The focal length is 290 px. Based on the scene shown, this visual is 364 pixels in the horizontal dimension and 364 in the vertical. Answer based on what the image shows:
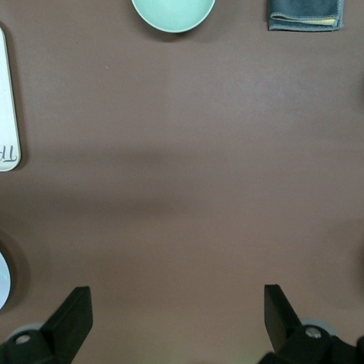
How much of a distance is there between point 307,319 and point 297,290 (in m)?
0.072

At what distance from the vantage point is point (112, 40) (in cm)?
51.4

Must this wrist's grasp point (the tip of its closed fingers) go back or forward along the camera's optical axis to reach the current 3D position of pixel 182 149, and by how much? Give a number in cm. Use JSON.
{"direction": "forward", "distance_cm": 38.1}

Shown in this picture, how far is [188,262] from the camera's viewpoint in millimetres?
592

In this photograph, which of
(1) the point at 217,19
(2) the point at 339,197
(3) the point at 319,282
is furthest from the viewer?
(3) the point at 319,282

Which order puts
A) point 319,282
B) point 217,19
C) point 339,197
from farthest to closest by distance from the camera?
point 319,282 > point 339,197 > point 217,19

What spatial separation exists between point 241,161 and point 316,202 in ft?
0.545

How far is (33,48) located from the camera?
528 millimetres

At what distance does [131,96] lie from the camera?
532mm

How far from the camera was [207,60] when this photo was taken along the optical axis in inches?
20.06

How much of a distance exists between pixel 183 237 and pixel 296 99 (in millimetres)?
334

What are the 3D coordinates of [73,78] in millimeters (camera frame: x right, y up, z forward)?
(-194, 185, 533)

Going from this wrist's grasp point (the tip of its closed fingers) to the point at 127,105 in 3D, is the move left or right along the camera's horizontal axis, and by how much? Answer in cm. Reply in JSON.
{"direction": "left", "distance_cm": 9.7}

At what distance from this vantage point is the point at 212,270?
0.591m

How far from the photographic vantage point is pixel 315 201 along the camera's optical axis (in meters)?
0.547

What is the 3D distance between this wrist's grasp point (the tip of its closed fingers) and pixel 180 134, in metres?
0.404

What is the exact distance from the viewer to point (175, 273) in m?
0.598

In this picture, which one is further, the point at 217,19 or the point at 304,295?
the point at 304,295

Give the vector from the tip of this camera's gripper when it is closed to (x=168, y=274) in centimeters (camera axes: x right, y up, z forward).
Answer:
(-2.5, -12.8, 43.6)

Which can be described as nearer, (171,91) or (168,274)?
(171,91)

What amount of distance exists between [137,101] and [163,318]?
1.455 ft

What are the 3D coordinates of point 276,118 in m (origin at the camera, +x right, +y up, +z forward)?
(0.171, 0.114, 0.521)

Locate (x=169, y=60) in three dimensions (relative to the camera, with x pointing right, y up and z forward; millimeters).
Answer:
(-21, 212, 514)

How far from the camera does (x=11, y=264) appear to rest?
0.621 meters

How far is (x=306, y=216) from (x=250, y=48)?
327 millimetres

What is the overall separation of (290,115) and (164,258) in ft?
1.200
